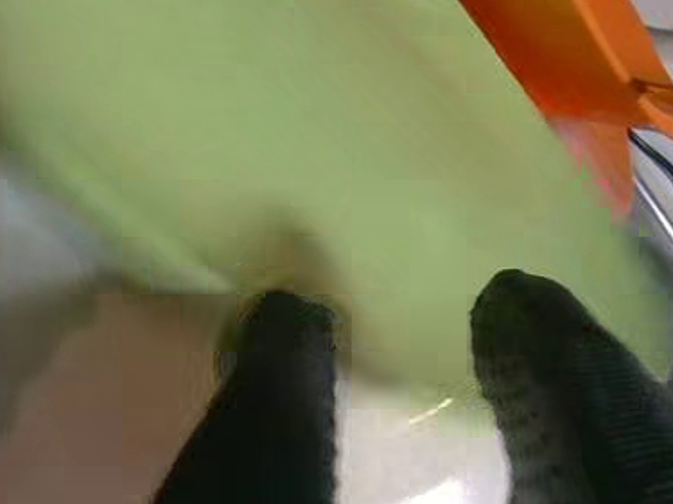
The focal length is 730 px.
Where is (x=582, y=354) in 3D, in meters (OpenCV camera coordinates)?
(0.026, 0.011, 0.075)

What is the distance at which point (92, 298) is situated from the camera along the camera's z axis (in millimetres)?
126

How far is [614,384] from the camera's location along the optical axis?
70 mm

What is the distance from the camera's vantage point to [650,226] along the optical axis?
1.538 ft

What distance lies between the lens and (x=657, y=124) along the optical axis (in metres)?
0.311

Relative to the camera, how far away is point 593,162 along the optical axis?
0.392 m

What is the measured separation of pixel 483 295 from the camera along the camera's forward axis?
0.103 meters

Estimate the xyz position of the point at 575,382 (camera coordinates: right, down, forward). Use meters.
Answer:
(0.024, 0.013, 0.071)

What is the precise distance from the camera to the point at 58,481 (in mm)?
110

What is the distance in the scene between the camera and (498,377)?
0.088 m

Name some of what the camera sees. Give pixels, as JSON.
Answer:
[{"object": "green plate", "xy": [227, 106]}]
